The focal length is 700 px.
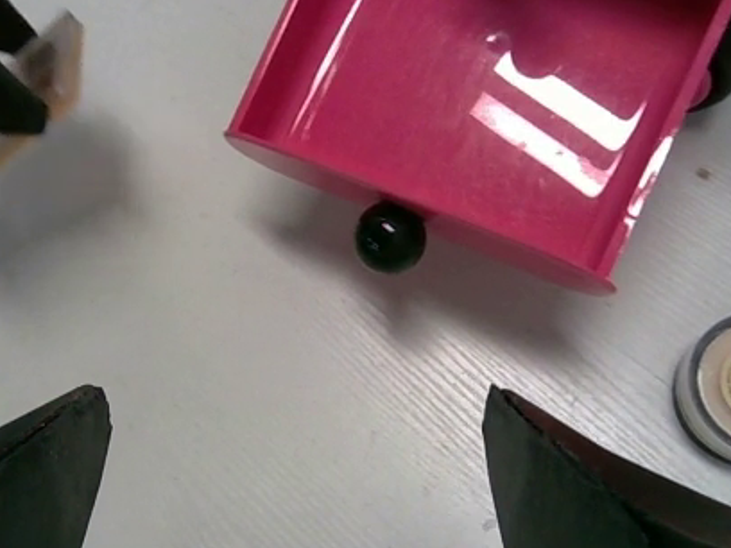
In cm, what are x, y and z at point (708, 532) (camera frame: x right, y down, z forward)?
(3.8, 2.8, 7.7)

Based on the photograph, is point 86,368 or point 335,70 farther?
point 86,368

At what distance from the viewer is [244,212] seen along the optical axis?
38.6 centimetres

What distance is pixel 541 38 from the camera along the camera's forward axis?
314 mm

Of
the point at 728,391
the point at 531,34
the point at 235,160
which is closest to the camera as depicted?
the point at 728,391

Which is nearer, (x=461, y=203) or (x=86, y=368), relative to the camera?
(x=461, y=203)

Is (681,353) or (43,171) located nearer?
(681,353)

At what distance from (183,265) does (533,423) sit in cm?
29.1

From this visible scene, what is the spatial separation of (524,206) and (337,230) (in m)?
0.110

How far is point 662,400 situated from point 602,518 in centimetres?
24.8

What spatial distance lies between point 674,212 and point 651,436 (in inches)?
4.30

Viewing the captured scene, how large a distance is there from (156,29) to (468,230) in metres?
0.276

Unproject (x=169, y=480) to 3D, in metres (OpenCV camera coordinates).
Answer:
(-0.098, 0.103, 0.337)

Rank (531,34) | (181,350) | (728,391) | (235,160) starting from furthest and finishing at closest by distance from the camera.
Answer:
(235,160), (181,350), (531,34), (728,391)

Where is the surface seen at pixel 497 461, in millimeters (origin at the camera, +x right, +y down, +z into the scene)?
(26, 37, 139)

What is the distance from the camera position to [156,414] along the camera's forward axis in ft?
1.153

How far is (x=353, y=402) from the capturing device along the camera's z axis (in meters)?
0.337

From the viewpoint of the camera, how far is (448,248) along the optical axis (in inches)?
14.10

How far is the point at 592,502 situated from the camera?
92mm

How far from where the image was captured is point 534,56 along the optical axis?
312 millimetres

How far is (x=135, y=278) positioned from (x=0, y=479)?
29.9cm

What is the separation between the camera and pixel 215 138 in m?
0.408

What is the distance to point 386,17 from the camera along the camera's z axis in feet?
1.092
